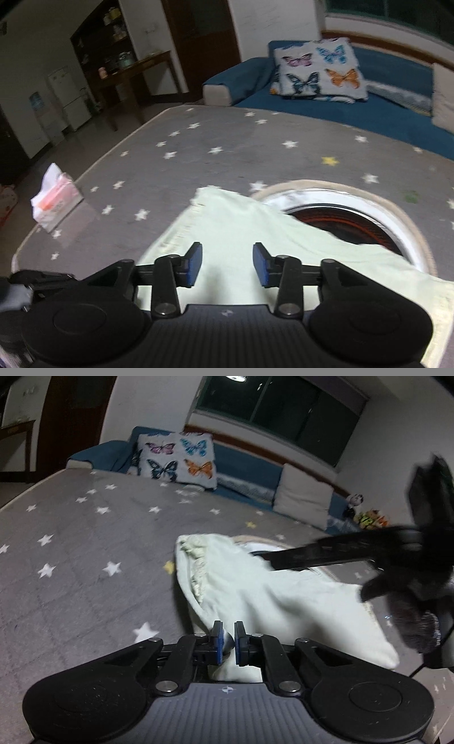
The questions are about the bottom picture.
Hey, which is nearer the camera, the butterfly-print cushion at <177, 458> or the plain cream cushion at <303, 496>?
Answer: butterfly-print cushion
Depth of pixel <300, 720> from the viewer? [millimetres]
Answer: 44
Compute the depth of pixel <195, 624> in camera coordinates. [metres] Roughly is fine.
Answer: 0.20
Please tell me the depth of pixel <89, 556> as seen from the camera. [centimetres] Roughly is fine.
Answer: 23
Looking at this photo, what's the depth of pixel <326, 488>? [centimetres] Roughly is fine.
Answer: 177
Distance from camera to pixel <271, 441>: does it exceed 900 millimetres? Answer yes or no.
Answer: Yes
